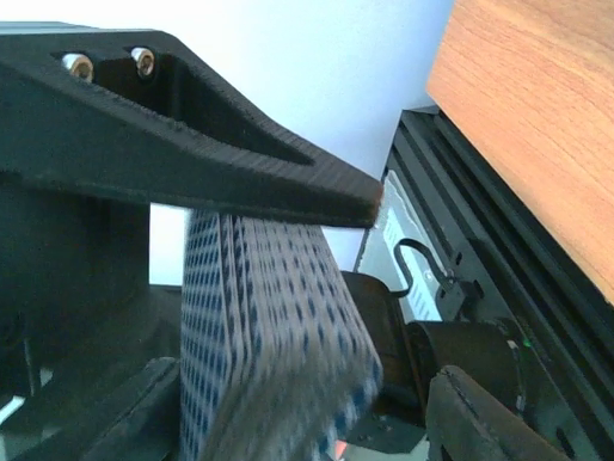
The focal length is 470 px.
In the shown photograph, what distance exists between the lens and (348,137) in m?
0.52

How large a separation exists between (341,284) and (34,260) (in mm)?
78

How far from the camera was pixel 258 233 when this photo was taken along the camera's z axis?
3.20 inches

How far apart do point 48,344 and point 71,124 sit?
68mm

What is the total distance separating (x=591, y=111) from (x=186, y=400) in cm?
24.8

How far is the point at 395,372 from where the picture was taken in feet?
0.75

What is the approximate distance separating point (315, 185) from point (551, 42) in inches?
10.09

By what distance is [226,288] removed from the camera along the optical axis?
7.2 cm

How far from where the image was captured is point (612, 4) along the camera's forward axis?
0.756 feet

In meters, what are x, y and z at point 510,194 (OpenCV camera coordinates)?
(0.147, -0.026, 0.335)

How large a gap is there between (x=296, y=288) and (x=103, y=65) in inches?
2.43

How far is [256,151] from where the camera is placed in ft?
0.35

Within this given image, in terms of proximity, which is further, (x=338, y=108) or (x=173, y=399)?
(x=338, y=108)

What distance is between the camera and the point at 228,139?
4.33 inches

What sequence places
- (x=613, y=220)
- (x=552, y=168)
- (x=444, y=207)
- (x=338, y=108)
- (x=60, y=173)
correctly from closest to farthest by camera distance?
(x=60, y=173) → (x=613, y=220) → (x=552, y=168) → (x=444, y=207) → (x=338, y=108)

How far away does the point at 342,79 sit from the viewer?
1.578 ft

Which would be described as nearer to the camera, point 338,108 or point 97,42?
point 97,42

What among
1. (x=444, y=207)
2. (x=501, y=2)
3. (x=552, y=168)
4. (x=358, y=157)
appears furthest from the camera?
(x=358, y=157)

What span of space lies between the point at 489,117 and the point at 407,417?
0.707 ft

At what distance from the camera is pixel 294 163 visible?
0.321 feet

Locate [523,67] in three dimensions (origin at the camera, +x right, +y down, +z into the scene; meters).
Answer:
(0.139, -0.105, 0.296)

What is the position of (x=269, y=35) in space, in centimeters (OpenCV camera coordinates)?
(-3.6, -18.8, 44.8)
